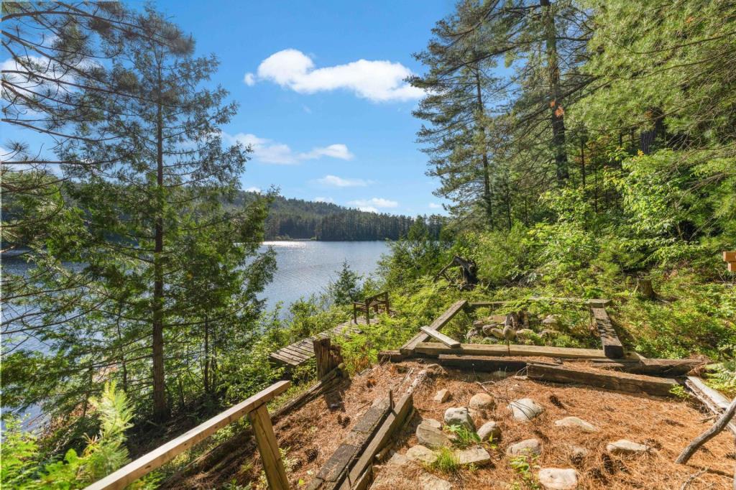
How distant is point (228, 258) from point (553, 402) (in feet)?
24.7

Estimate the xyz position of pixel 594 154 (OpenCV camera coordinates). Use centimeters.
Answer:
(904, -361, 1181)

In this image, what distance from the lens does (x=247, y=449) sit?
10.4ft

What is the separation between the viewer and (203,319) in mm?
7863

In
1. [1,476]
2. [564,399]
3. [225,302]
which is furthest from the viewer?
[225,302]

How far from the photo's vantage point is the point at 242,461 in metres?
3.01

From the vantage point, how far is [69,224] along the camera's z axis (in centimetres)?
587

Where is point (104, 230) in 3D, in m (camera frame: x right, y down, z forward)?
(-5.88, -0.31, 6.60)

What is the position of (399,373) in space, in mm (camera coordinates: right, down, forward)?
(450, 1847, 4254)

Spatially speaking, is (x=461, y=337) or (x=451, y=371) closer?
(x=451, y=371)

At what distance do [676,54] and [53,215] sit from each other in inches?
358

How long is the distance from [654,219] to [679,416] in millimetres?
5344

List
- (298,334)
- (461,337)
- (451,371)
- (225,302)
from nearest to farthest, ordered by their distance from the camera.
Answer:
(451,371) < (461,337) < (225,302) < (298,334)

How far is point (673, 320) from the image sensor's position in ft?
13.6

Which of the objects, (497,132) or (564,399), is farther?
(497,132)

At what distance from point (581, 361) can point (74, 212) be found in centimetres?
928

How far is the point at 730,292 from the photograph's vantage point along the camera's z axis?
4316mm

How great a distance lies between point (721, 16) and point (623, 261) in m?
4.60

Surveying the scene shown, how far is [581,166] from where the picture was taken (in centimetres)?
1127

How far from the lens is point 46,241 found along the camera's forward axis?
5.22m

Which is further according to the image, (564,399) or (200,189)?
(200,189)

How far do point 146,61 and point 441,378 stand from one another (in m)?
9.09

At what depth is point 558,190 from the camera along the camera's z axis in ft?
28.6
